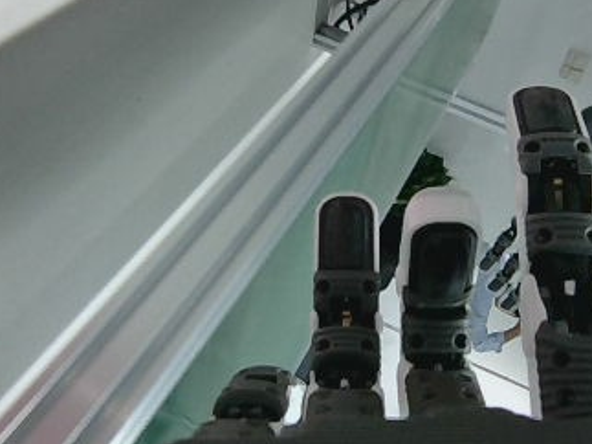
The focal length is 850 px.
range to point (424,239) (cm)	21.0
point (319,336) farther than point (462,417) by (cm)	11.2
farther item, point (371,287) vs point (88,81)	point (88,81)
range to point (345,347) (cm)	21.8
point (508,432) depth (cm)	10.2
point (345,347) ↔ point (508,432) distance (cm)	11.7
